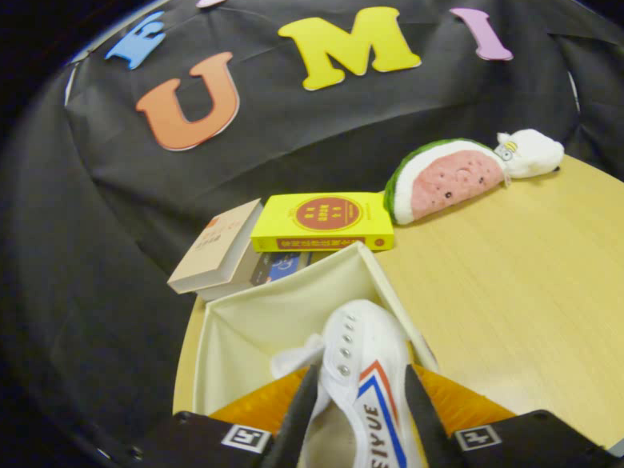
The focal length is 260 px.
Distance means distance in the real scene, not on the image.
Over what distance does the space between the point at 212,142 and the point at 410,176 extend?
550 millimetres

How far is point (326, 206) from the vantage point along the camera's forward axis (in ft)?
1.729

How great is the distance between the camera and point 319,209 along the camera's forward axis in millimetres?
523

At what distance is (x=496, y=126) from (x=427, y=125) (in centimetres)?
27.9

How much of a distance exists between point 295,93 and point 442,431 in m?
0.768

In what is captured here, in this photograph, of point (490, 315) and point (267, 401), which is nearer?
point (267, 401)

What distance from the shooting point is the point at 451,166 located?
1.431 ft

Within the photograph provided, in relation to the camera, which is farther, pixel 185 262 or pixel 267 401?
pixel 185 262

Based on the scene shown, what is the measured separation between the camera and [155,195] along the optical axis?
0.707 metres

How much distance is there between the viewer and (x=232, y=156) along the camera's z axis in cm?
68.4

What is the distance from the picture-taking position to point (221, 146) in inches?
26.29

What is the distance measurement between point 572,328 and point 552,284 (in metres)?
0.090

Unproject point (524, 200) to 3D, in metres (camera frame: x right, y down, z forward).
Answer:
(0.455, -0.100, 0.420)

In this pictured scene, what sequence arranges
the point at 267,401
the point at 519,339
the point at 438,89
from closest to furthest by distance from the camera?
1. the point at 267,401
2. the point at 519,339
3. the point at 438,89

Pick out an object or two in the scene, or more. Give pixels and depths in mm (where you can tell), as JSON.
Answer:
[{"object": "open storage box", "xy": [249, 323], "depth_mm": 284}, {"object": "white shoe", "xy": [362, 411]}]

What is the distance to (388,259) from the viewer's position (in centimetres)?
45.1

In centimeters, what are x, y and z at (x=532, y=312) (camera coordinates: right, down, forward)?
(27.7, 11.2, 22.4)

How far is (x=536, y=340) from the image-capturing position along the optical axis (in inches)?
7.47
